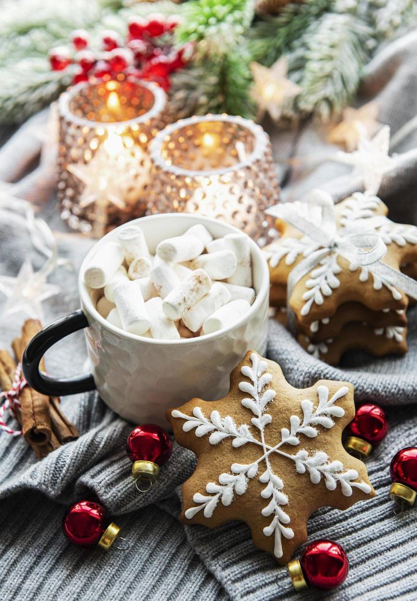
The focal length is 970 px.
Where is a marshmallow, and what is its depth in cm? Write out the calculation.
Location: (131, 307)
Edge pixels: (124, 283), (139, 335)
Size in the image = √((139 - 124)² + (335 - 283)²) = 54 px
True size ≈ 2.4 cm
Distance from the camera = focal length · true size / size in the image = 970 · 2.4 / 54 = 43.1 cm
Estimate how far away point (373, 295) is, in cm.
47.6
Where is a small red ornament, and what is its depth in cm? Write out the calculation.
Location: (147, 454)
Edge pixels: (142, 492), (152, 424)
Size in the image = √((152 - 142)² + (492 - 424)²) = 69 px
True size ≈ 3.1 cm
Distance from the camera = focal length · true size / size in the image = 970 · 3.1 / 69 = 43.6 cm
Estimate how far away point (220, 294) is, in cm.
45.3
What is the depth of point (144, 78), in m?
0.61
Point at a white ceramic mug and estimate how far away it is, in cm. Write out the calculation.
Location: (147, 359)
Edge pixels: (39, 390), (267, 292)
Size in the image = √((267 - 39)² + (390 - 292)²) = 248 px
True size ≈ 11.4 cm
Distance from the camera = focal length · true size / size in the image = 970 · 11.4 / 248 = 44.6 cm
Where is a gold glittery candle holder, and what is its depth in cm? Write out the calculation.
Location: (107, 151)
Edge pixels: (89, 233), (123, 75)
Size in the image = √((123 - 89)² + (233 - 75)²) = 162 px
True size ≈ 9.6 cm
Distance from the camera = focal length · true size / size in the image = 970 · 9.6 / 162 = 57.5 cm
